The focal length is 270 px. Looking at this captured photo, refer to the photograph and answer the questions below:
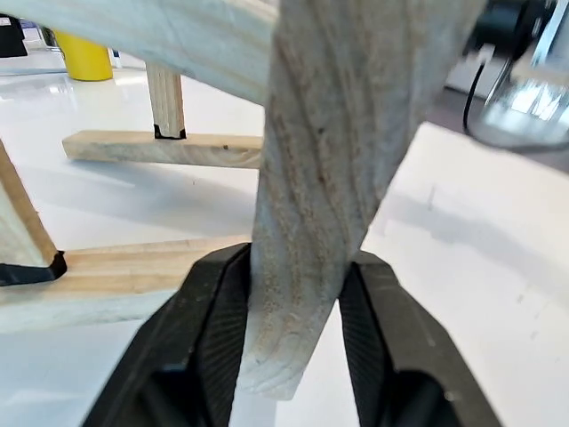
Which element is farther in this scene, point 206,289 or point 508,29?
point 508,29

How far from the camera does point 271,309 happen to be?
0.288 feet

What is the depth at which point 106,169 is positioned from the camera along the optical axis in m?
0.267

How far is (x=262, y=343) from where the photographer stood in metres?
0.098

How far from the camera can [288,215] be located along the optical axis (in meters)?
0.070

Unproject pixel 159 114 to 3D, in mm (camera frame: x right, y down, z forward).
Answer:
(-116, -105, 240)

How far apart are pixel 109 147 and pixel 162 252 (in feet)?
0.666

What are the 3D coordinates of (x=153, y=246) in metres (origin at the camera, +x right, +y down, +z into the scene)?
(-0.060, 0.006, 0.118)

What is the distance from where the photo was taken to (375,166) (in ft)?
0.208

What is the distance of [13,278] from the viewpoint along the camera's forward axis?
0.325ft

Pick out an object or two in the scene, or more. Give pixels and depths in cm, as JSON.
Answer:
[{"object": "board", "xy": [320, 178], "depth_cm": 6.5}]

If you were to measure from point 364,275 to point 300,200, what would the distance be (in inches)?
1.01

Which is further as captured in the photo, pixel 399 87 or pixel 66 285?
pixel 66 285

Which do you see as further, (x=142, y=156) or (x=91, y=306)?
(x=142, y=156)

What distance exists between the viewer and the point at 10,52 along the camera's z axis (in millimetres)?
509

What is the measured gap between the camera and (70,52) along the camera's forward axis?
435 millimetres

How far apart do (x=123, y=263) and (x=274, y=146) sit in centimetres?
8.5
